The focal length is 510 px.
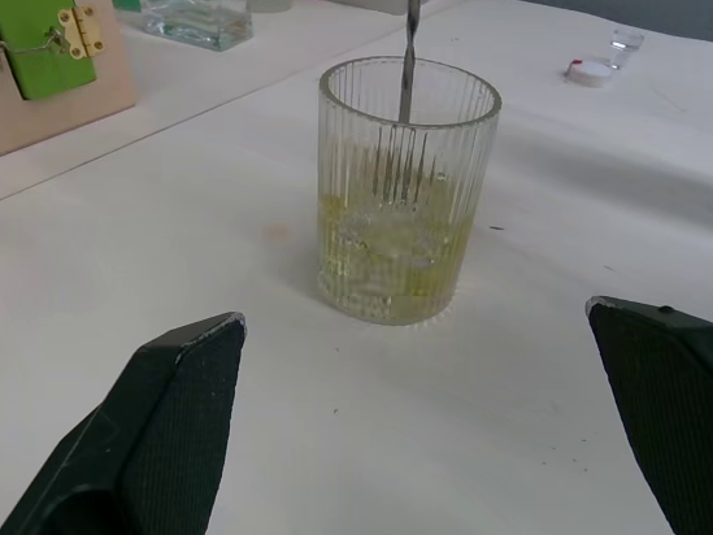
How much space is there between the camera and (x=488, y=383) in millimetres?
206

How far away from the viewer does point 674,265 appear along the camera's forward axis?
0.883ft

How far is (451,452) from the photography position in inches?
7.16

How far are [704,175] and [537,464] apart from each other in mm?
278

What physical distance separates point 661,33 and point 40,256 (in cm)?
70.3

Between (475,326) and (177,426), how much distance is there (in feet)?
0.59

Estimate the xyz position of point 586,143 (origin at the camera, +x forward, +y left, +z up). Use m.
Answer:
(0.372, -0.169, 0.091)

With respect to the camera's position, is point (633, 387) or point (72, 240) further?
point (72, 240)

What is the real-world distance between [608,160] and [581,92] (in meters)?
0.12

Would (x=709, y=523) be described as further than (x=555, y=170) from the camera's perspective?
No

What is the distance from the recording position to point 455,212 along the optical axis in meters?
0.21

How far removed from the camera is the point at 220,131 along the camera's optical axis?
0.36 meters

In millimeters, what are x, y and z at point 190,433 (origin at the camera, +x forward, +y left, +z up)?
(73, 24, -24)

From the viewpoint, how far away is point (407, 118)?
0.744 ft

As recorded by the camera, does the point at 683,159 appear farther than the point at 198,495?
Yes

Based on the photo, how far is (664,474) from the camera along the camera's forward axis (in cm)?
7.5

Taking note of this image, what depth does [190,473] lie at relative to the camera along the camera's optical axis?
73 mm

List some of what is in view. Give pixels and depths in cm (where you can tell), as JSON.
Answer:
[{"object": "glass", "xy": [407, 211]}, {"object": "small white cap", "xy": [587, 72], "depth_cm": 45.6}]
